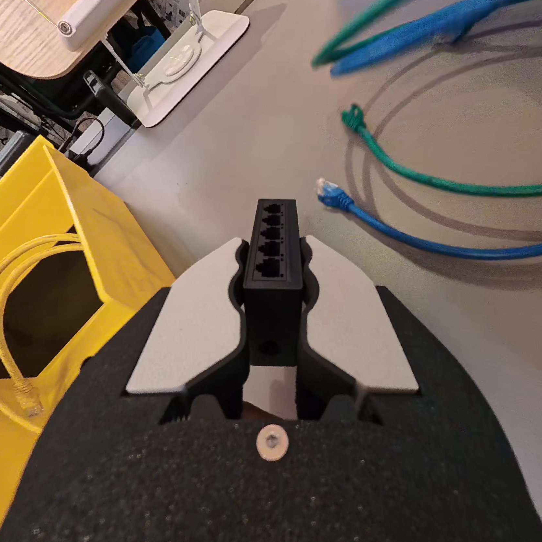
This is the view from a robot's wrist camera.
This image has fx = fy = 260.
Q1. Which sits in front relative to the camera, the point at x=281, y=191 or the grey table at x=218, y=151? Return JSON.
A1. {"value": "point at x=281, y=191"}

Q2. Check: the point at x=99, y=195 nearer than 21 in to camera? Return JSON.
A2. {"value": true}

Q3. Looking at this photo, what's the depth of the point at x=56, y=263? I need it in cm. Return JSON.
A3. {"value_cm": 23.4}

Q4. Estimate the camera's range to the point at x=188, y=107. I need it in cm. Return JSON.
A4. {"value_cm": 37.1}

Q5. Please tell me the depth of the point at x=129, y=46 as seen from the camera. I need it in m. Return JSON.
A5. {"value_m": 1.798}

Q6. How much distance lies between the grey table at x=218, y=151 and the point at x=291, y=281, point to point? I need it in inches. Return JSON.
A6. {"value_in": 10.1}

